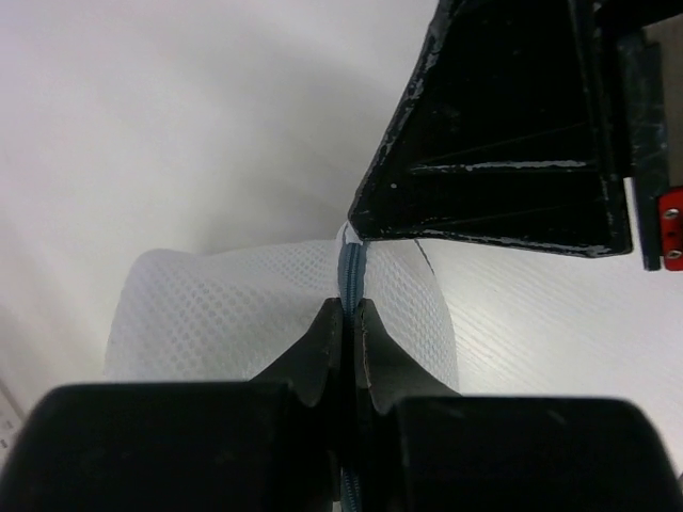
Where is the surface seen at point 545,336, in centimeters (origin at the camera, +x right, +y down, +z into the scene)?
(12.6, 5.1, 26.3)

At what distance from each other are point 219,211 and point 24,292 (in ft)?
0.522

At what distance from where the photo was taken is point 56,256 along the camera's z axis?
0.294 m

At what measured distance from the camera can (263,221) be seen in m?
0.277

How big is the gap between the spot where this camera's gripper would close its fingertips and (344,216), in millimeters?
131

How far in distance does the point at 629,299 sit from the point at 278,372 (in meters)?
0.256

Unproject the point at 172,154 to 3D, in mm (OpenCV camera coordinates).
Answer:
(-118, -70, 281)

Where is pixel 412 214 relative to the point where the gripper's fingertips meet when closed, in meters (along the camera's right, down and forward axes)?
(0.019, -0.032, -0.024)

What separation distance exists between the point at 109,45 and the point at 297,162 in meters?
0.154

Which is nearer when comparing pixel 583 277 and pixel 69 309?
pixel 583 277

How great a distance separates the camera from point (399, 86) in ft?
0.864

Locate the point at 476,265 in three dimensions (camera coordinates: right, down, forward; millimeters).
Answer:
(82, 5, 264)

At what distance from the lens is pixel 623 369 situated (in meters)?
0.259

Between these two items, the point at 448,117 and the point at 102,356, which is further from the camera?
the point at 102,356

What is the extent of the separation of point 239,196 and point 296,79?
85 millimetres

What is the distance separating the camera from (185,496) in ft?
0.095

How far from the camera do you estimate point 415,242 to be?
0.864 ft

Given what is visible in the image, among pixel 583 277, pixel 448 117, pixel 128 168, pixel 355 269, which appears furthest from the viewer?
pixel 128 168

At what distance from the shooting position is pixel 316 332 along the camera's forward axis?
108 mm

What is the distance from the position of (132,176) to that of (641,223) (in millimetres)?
294

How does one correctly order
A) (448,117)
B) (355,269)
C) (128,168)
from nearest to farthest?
(448,117) < (355,269) < (128,168)

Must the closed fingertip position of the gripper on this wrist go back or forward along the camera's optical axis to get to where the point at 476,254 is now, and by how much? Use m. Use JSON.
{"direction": "forward", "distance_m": 0.114}

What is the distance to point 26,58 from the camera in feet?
0.946

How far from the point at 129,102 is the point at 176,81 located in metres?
0.037

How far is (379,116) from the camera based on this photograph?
26.6 centimetres

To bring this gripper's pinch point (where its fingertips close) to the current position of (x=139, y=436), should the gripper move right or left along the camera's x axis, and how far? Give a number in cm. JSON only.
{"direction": "left", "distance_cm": 1.7}
